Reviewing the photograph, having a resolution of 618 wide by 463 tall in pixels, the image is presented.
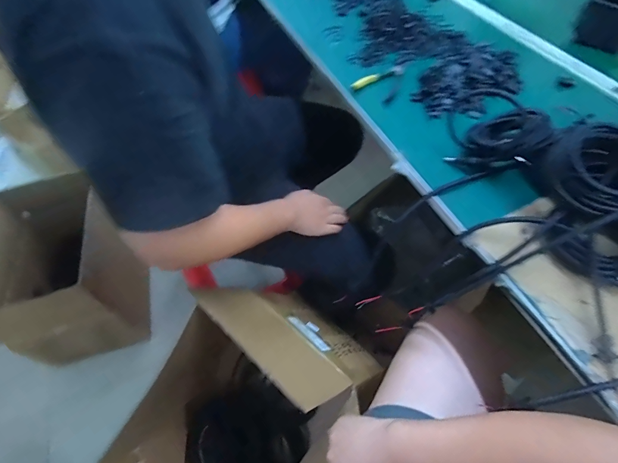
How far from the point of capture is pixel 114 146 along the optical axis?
0.371 meters

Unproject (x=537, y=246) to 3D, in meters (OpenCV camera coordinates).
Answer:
(0.277, 0.018, 0.420)

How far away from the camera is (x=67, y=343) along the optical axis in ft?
3.138

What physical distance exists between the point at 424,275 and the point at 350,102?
24.23 inches

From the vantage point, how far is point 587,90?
0.588m

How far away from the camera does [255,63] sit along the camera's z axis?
4.223 feet

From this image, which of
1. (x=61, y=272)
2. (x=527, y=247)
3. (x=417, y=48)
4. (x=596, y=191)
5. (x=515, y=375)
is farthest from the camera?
(x=61, y=272)

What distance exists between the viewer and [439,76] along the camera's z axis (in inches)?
24.76

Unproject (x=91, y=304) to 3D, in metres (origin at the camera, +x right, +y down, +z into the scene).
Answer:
(-0.568, 0.190, 0.904)

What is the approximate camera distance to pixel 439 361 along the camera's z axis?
51.3 centimetres

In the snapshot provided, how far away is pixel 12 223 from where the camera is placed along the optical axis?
1.088 meters

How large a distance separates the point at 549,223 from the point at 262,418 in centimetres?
74.8

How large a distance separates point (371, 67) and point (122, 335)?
1.023 meters

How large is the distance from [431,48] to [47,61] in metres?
0.651

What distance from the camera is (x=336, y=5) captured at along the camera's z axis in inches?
35.06

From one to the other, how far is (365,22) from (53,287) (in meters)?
1.265

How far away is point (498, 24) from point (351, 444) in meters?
0.832

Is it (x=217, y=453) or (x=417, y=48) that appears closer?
(x=417, y=48)

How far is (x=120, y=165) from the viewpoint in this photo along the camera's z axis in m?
0.379

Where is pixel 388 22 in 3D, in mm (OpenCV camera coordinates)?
(164, -432, 716)

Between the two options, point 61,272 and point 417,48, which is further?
point 61,272

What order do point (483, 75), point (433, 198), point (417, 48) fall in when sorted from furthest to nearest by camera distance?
point (417, 48), point (483, 75), point (433, 198)

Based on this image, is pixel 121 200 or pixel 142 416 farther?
pixel 142 416
